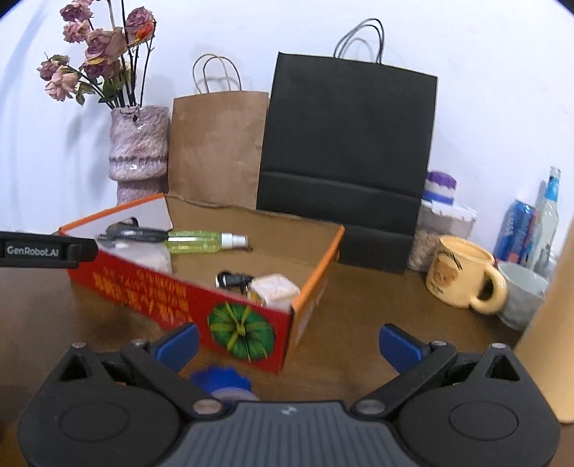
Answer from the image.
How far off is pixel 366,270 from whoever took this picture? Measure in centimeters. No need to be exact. 42
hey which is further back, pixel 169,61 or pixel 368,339 pixel 169,61
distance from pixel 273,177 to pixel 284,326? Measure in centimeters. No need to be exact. 29
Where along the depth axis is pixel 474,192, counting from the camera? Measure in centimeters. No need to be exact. 47
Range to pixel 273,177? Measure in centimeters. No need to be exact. 43
